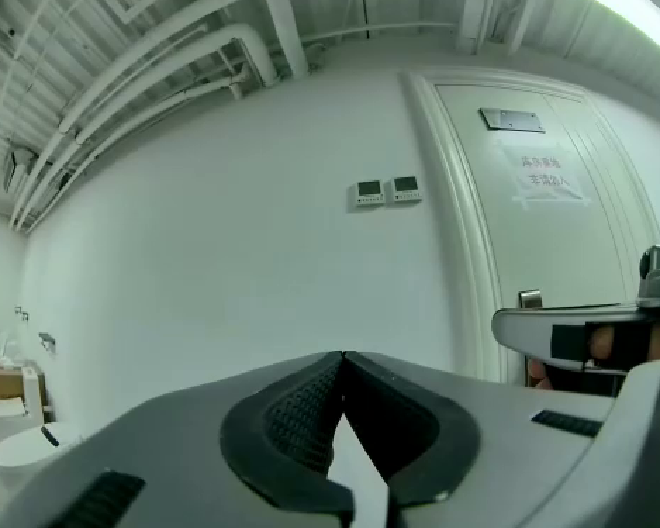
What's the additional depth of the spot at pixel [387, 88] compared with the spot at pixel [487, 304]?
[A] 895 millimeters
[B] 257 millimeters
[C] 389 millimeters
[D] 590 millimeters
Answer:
[B]
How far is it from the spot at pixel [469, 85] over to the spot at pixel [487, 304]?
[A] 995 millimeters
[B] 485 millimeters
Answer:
[A]
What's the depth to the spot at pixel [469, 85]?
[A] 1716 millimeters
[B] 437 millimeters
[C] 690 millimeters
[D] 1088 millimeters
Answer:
[C]
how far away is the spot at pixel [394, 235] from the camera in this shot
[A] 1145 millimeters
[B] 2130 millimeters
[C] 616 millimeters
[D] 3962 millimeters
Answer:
[C]
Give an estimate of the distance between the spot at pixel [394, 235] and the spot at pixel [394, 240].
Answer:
13 millimeters
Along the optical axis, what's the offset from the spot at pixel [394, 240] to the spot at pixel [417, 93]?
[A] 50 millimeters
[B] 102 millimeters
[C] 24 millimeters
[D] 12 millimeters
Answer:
[B]
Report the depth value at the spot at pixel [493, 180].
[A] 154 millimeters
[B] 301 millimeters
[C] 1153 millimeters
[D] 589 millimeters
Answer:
[D]
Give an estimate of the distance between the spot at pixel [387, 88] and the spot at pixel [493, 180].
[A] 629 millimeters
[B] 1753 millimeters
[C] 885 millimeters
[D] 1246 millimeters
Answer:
[A]
